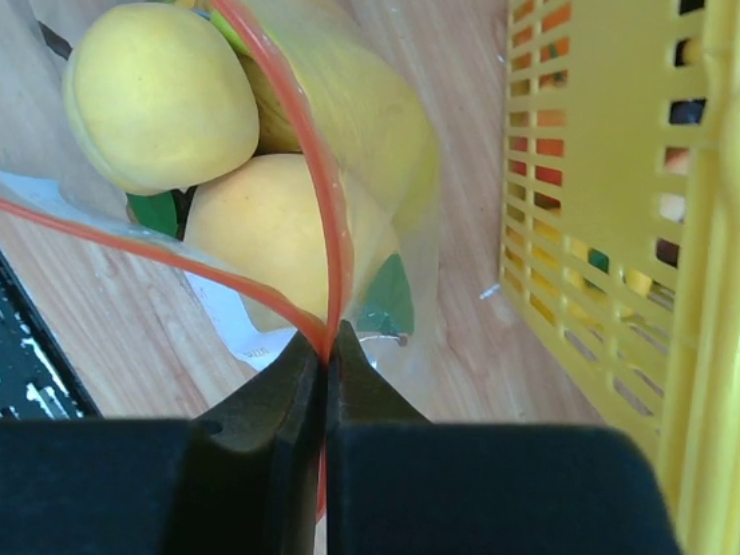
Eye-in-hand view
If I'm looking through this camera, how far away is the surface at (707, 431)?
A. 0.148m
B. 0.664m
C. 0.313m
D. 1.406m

A. 0.148m

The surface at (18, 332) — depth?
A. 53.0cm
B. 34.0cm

B. 34.0cm

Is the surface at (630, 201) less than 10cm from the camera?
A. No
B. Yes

A. No

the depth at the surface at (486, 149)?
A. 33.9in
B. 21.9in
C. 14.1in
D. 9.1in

C. 14.1in

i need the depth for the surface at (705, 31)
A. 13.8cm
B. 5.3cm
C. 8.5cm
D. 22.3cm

A. 13.8cm

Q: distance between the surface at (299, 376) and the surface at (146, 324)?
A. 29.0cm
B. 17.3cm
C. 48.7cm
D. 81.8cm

A. 29.0cm

